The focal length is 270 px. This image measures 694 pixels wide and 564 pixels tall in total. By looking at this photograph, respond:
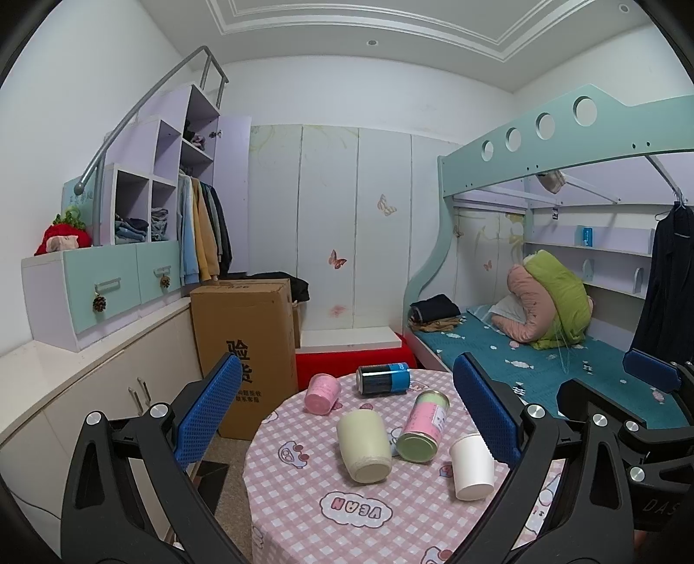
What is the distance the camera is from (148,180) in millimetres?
833

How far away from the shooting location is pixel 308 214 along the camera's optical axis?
1749 mm

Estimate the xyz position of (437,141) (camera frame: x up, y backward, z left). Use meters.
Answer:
(1.071, -1.786, -0.694)

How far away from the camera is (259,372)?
3.697ft

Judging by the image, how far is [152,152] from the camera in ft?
2.707

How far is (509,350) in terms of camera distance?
129.3cm

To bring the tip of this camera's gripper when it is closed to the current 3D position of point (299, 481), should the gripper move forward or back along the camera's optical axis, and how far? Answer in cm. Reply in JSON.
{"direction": "forward", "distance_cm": 17.5}

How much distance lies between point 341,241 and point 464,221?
96.3 centimetres

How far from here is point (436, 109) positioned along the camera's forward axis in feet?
5.783

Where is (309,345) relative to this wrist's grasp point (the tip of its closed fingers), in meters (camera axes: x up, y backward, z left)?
(-0.363, -1.447, 0.232)

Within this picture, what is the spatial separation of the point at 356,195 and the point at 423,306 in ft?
2.895

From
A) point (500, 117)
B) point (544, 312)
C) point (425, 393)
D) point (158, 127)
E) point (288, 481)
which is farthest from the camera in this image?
point (500, 117)

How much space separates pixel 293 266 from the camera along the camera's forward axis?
1.788 metres

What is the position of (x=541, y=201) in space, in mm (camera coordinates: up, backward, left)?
(601, -1599, -1503)

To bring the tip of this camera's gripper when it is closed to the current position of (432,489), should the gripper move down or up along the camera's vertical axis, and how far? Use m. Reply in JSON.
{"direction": "down", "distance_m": 0.265}

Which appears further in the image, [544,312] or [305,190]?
[305,190]

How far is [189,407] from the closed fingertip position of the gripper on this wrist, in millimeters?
81

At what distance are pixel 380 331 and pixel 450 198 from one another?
43.32 inches

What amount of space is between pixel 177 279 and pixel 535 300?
198.2 cm

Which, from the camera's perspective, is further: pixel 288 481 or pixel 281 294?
pixel 281 294

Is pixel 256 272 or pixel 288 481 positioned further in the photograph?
pixel 256 272

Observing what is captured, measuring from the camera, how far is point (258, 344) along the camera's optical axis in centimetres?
110.3

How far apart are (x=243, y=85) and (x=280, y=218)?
3.764ft

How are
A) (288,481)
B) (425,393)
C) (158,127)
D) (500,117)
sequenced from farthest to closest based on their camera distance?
1. (500,117)
2. (158,127)
3. (425,393)
4. (288,481)

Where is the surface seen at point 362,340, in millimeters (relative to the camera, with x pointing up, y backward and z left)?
(-387, -1670, -96)

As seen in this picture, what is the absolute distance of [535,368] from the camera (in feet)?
3.456

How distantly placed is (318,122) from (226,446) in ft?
6.962
